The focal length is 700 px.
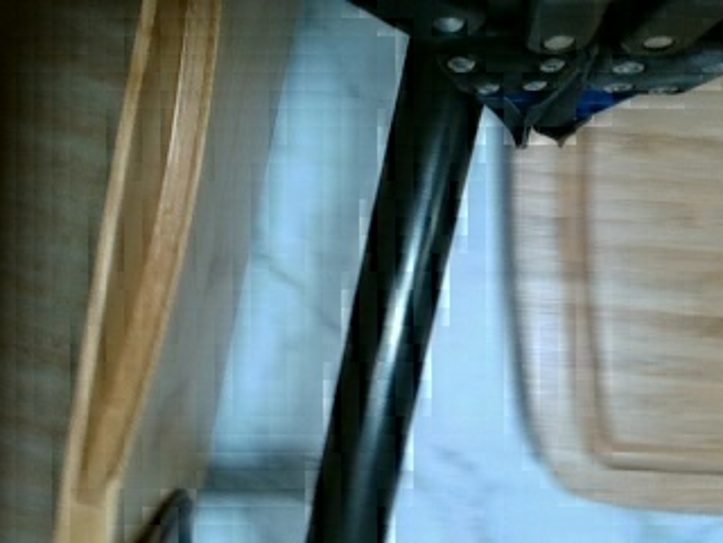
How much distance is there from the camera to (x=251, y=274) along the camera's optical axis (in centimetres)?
24.6

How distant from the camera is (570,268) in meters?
0.23

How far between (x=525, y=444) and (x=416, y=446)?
39mm

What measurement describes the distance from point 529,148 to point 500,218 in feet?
0.09

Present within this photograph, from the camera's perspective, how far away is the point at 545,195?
0.746 ft

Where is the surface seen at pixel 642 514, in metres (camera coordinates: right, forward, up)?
(0.101, 0.248, -0.087)

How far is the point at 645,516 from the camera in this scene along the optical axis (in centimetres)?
24.8

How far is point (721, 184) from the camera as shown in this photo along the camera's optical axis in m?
0.22

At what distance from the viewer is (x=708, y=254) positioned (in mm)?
227

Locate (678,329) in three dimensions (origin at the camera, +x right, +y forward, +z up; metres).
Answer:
(0.106, 0.230, -0.019)

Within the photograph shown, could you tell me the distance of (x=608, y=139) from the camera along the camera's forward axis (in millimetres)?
224

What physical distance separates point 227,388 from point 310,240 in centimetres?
6.0

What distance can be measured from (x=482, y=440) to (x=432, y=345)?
0.127 ft

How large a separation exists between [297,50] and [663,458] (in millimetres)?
186

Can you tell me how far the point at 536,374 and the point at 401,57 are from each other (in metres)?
0.12

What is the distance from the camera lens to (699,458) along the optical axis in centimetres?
23.3

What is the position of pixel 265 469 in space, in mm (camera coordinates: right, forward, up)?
(-34, 252, -71)

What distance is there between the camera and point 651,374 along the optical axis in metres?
0.23
